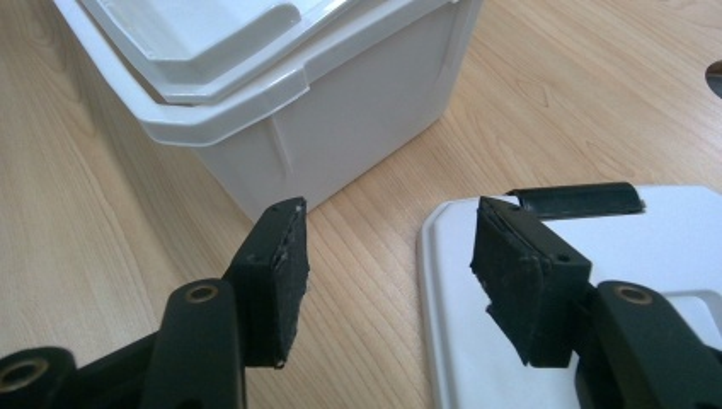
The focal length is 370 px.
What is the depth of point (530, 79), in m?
0.285
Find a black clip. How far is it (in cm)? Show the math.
Position in the image: (581, 200)
Edge pixels: (575, 186), (577, 217)
Size in pixels = sqrt((577 - 575)^2 + (217 - 186)^2) = 31 px
Actual size: about 1.9 cm
Depth = focal length * actual size / size in pixels = 370 * 1.9 / 31 = 22.7 cm
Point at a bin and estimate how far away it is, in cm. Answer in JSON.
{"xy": [341, 111], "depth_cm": 16.8}
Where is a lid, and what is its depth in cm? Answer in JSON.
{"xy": [647, 230], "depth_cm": 20.2}
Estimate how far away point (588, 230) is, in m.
0.202
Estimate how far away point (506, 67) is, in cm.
29.1
